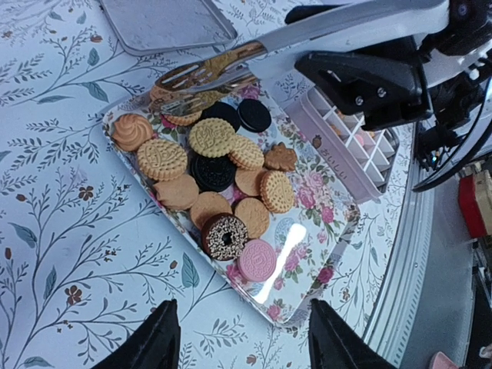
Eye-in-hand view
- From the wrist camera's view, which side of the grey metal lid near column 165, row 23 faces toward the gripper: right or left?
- Right
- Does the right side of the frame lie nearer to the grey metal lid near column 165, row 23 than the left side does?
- No
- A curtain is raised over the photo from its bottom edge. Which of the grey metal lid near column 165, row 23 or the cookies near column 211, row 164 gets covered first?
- The cookies
